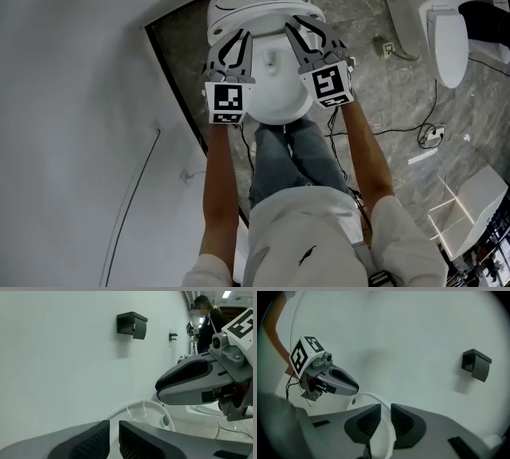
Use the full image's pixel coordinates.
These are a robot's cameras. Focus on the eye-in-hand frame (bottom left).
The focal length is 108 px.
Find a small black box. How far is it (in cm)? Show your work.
Position in the image: (130, 324)
Edge pixels: (129, 335), (133, 312)
Apparent size = √((133 - 129)² + (335 - 312)²) = 23 px
Physical size ≈ 11.5 cm
Distance = focal length × physical size / apparent size = 108 × 11.5 / 23 = 54.0 cm
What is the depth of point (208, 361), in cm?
13.5
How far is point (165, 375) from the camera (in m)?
0.18
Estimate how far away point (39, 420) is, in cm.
32.0
